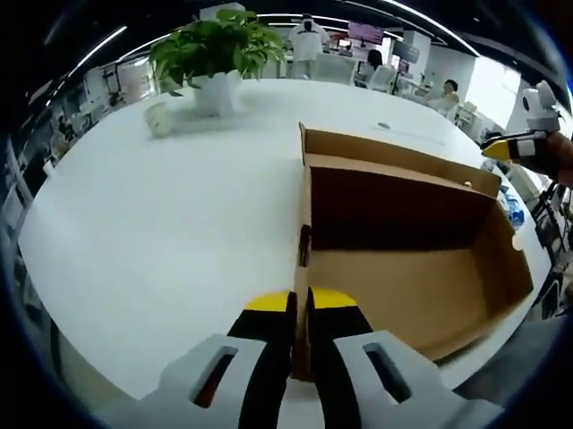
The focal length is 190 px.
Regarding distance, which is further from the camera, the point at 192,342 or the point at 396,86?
the point at 396,86

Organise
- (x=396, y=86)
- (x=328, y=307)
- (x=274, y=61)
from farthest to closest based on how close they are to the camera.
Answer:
(x=396, y=86) > (x=274, y=61) > (x=328, y=307)

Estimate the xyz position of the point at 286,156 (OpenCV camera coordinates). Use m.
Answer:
(-0.015, -0.088, 0.321)

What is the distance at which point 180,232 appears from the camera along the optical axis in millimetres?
206

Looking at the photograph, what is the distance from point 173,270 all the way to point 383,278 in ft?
0.747

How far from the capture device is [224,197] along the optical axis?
0.819 feet

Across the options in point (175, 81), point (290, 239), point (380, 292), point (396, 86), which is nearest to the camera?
point (380, 292)

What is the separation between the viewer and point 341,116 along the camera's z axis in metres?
0.480

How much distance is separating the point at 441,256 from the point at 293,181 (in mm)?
237

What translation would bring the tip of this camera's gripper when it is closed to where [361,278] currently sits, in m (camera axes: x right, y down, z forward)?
(0.070, 0.021, 0.049)

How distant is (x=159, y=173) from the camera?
0.282 metres

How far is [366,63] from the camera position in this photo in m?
2.030

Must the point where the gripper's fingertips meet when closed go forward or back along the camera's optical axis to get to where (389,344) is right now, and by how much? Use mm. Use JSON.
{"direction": "back", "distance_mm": 74}

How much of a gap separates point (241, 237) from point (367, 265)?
0.143 m

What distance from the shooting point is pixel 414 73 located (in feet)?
8.743

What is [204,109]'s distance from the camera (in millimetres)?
436

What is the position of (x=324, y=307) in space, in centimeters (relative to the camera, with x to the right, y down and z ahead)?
(1.5, 4.9, 8.3)

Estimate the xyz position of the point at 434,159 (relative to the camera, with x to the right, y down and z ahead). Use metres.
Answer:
(0.270, -0.093, 0.286)

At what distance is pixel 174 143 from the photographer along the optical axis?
35.6 centimetres

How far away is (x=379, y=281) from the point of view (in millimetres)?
171

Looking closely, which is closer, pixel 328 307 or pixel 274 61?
pixel 328 307

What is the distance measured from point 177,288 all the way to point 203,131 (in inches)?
14.22

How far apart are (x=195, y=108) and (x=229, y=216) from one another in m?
0.520

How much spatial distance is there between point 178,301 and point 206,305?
0.033 m

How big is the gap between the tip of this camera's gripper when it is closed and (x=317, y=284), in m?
0.056

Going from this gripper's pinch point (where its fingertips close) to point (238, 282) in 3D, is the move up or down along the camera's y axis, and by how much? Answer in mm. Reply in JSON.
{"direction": "down", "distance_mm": 24}
